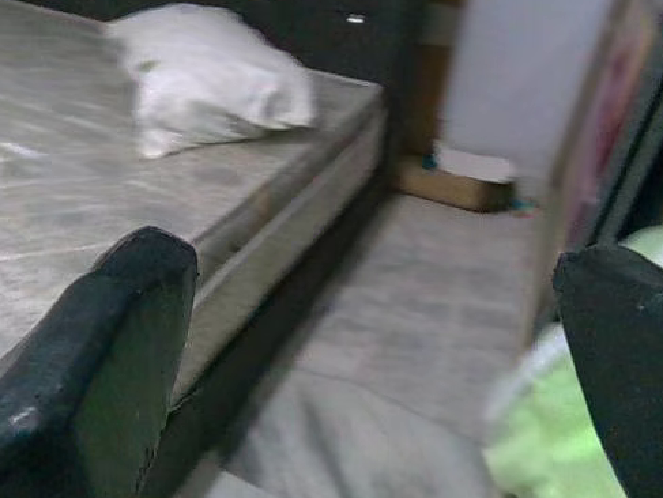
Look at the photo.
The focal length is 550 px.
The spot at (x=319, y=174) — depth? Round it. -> Around 44 inches
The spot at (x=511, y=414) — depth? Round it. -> Around 30 inches
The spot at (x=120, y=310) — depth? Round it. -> Around 3 inches
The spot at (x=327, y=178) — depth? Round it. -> Around 44 inches
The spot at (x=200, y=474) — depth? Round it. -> Around 37 inches
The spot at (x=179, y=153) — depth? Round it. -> Around 39 inches
